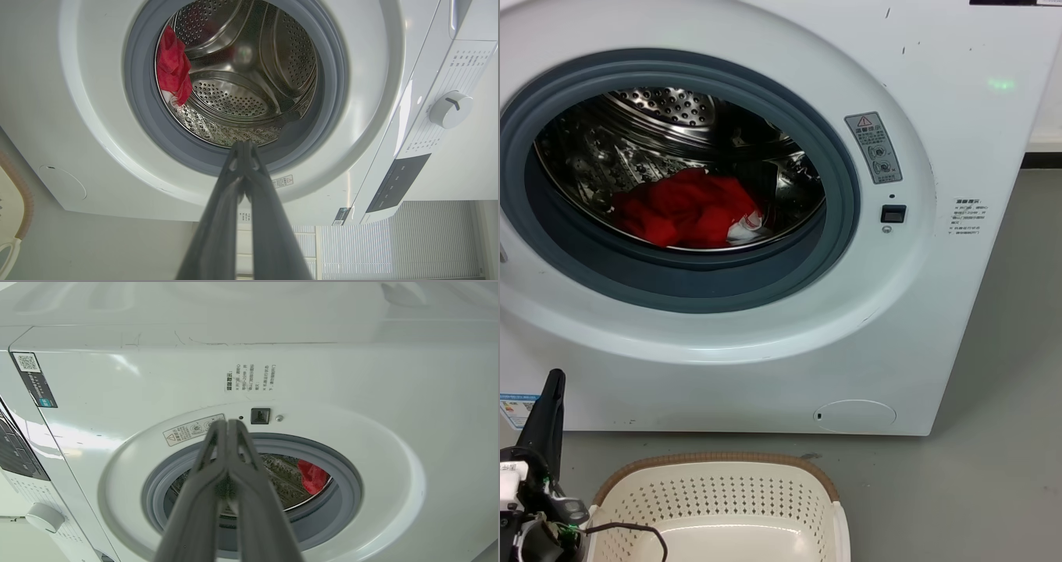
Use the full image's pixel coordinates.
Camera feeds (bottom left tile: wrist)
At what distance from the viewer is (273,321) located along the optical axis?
0.296 metres

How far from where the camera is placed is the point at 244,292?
0.373m

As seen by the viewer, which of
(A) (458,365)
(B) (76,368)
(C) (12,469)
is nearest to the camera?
(B) (76,368)

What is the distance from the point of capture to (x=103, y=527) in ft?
1.479

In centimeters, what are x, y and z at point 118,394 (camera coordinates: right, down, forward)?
(-13.2, -2.8, 28.0)

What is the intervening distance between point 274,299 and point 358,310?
0.326 ft

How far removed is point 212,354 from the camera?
0.258 metres

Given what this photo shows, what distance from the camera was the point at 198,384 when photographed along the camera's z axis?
278 millimetres

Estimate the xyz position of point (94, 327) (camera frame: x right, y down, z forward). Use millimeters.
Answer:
(-158, -97, 276)

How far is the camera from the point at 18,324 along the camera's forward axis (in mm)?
275

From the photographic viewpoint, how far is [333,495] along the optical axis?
0.526m

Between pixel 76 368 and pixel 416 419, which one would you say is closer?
pixel 76 368

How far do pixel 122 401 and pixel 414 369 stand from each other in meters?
0.290

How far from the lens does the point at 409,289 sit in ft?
1.314

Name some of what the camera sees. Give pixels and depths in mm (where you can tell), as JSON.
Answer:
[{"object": "grey rubber ring", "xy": [342, 497]}, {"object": "clothes", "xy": [313, 476], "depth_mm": 566}]

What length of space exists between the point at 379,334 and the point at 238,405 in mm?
156

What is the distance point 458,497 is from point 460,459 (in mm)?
96

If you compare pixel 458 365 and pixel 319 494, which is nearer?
pixel 458 365
